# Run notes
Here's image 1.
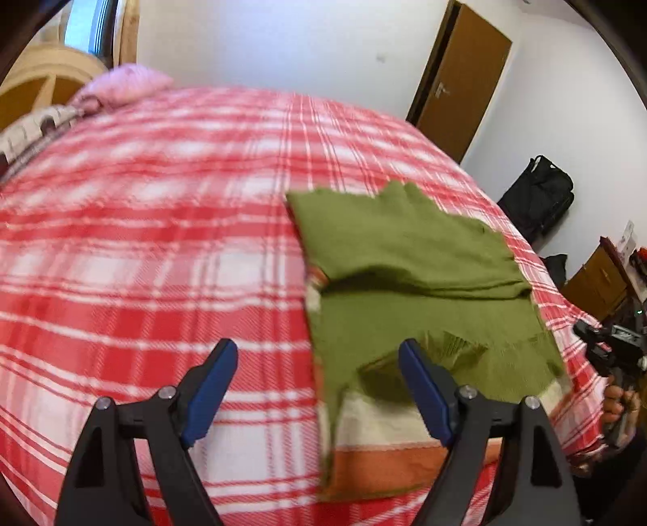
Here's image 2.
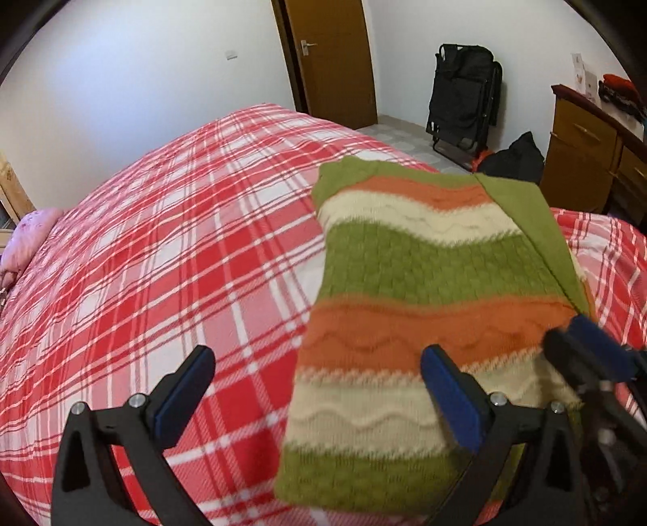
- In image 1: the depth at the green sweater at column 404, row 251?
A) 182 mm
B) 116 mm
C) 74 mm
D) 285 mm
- D
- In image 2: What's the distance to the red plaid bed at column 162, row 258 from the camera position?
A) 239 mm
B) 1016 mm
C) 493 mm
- A
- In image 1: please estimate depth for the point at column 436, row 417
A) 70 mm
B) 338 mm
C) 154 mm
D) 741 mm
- A
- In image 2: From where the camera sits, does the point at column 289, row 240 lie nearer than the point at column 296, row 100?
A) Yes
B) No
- A
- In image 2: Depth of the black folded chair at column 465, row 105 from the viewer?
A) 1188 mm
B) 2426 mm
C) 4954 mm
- A
